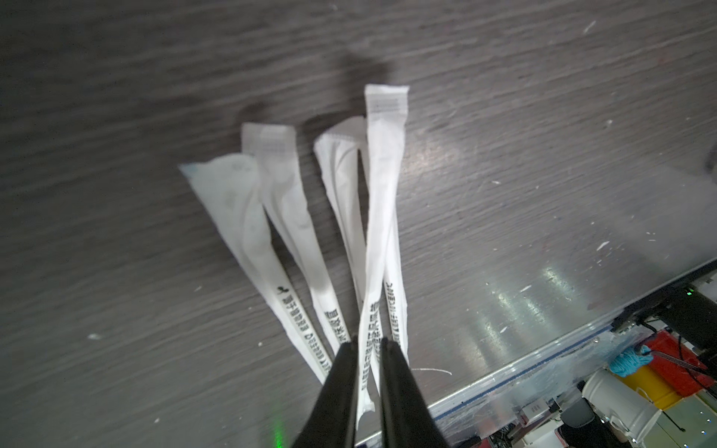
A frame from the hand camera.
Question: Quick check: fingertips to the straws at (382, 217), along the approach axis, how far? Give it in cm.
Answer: 1.2

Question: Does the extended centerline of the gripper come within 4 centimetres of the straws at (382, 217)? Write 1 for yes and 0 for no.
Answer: 0

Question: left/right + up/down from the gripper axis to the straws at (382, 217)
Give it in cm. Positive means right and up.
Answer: [0.6, 5.0]

